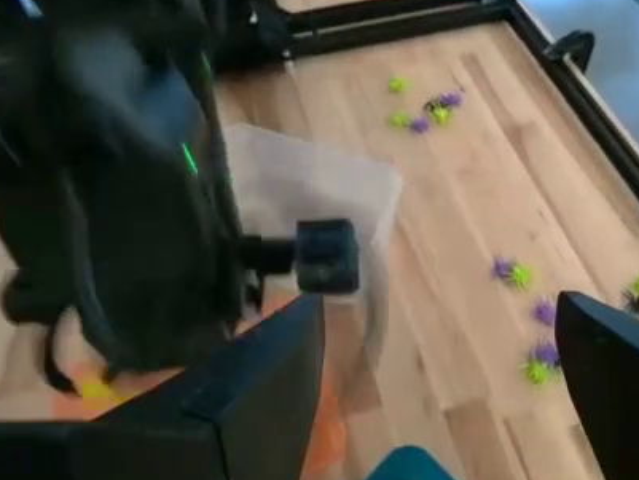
1. Roughly how far is pixel (x=236, y=283) from pixel (x=376, y=13) in the actual scene?
About 57cm
2. Pixel (x=548, y=251) is less than 70cm from camera, true? Write 1 for yes and 0 for no.
1
3. Would pixel (x=309, y=410) be more than 23cm from the camera in this shot? Write 1 for yes and 0 for no.
0
